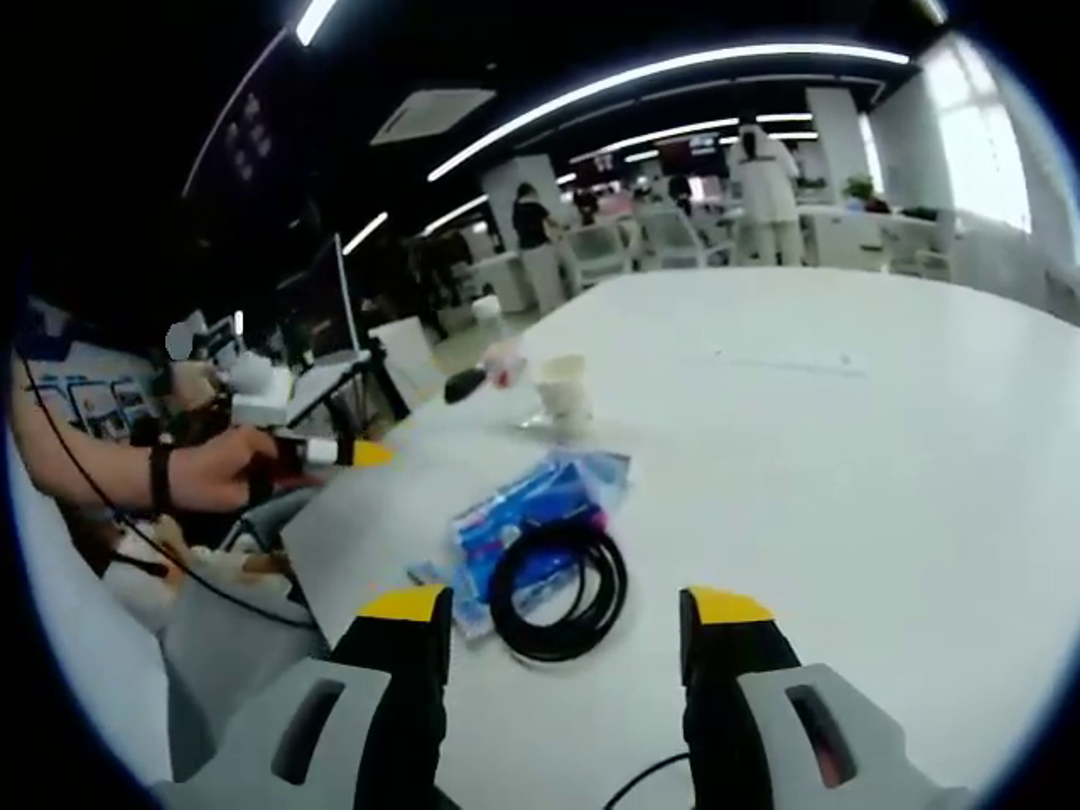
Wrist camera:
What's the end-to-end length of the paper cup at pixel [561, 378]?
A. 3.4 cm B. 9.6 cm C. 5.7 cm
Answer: B
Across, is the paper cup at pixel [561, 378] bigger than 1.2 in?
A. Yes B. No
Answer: A
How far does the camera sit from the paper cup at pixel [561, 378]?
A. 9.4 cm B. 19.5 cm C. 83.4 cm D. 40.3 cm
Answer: D
